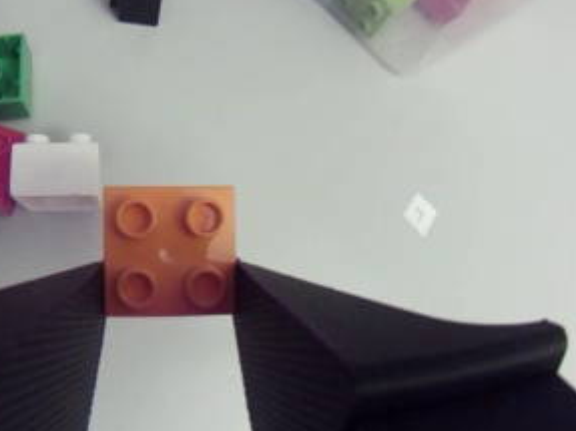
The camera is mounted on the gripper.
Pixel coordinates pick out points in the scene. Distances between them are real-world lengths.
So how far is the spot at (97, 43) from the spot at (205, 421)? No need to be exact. 0.17 m or so.
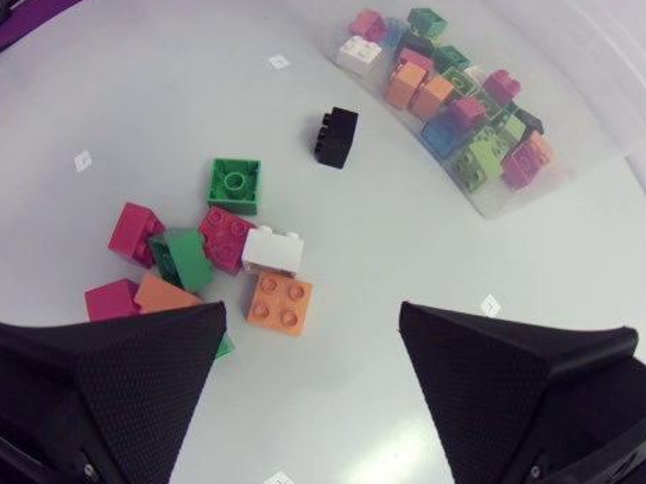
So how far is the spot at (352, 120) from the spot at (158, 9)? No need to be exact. 0.31 m or so.
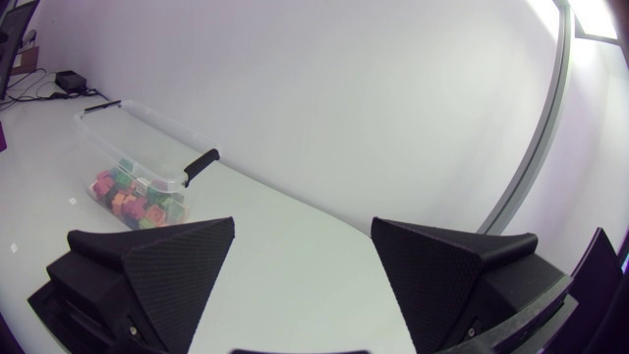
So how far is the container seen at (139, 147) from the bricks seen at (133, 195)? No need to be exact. 0.20 m or so.
